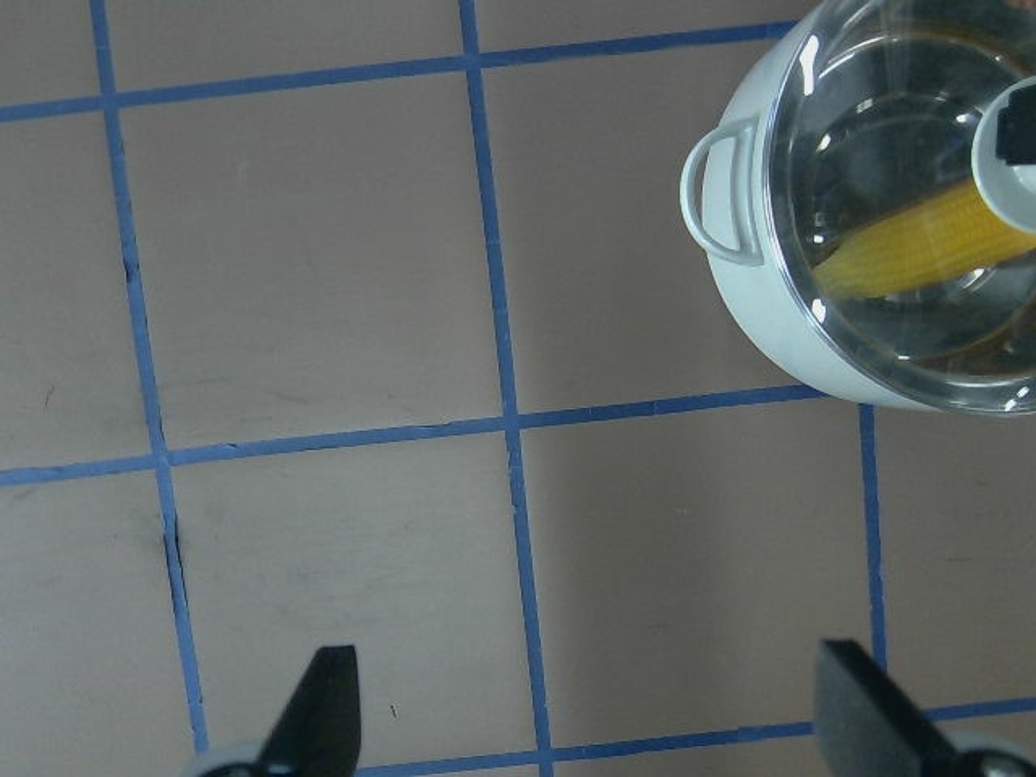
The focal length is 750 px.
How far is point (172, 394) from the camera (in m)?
0.505
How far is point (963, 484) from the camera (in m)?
0.510
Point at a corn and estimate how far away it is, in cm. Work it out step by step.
Pixel: (947, 235)
Opposite edges: (910, 210), (934, 282)
Span in pixels = sqrt((934 - 910)^2 + (282 - 210)^2) = 76 px
True span: about 4.3 cm
Depth = focal length * true span / span in pixels = 750 * 4.3 / 76 = 42.4 cm
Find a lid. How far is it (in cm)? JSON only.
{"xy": [900, 170], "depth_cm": 44.9}
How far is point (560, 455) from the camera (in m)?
0.509
